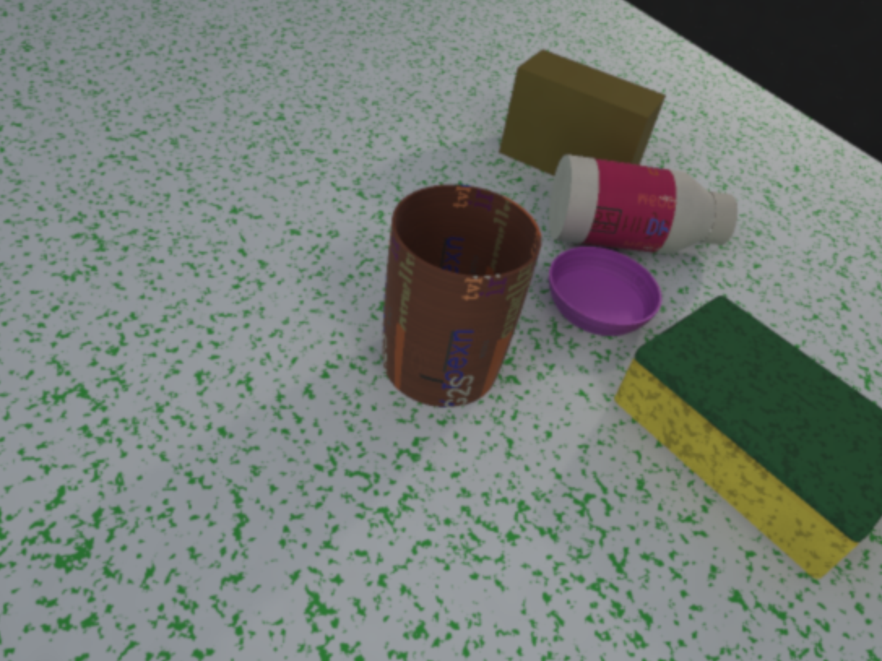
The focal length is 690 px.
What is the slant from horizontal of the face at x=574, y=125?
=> ~90°
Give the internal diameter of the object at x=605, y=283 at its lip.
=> ~5.7 centimeters
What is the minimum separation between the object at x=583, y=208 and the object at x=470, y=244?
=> ~7.8 centimeters
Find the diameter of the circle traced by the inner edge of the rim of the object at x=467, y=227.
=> ~5.6 centimeters
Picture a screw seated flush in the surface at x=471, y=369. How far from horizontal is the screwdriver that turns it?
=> ~3°
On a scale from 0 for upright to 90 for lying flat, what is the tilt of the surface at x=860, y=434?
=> ~90°
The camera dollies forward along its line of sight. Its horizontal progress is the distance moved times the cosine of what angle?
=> ~45°
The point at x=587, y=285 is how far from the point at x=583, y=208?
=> ~4.1 centimeters
